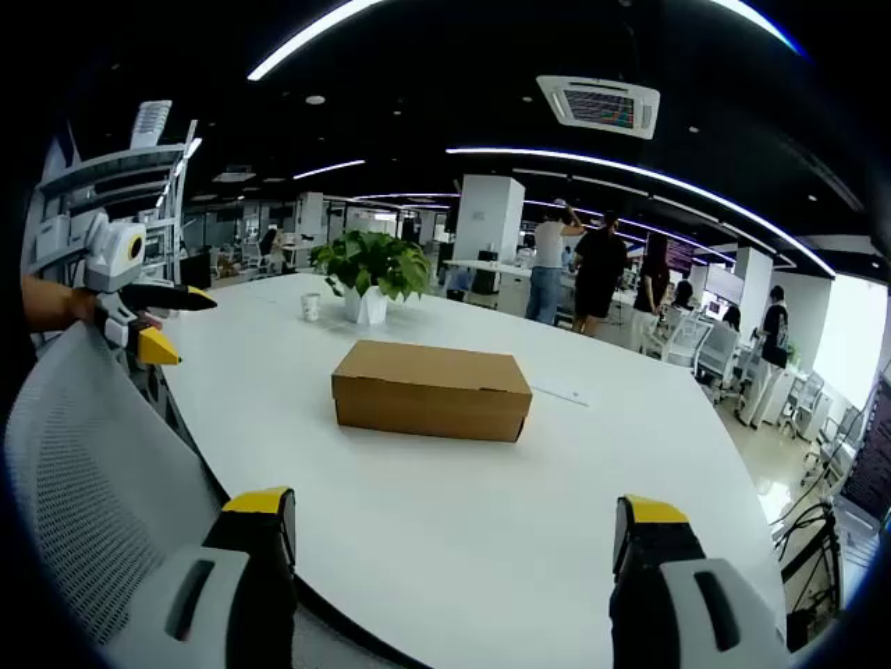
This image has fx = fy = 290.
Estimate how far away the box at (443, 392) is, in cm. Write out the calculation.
True size ~ 29.3 cm
Edges: (331, 381), (529, 401)
Size in pixels = sqrt((529 - 331)**2 + (401 - 381)**2) = 199 px
Distance = focal length * true size / size in pixels = 290 * 29.3 / 199 = 42.7 cm
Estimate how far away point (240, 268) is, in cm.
411.8
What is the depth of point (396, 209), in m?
5.525
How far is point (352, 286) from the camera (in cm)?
83.7
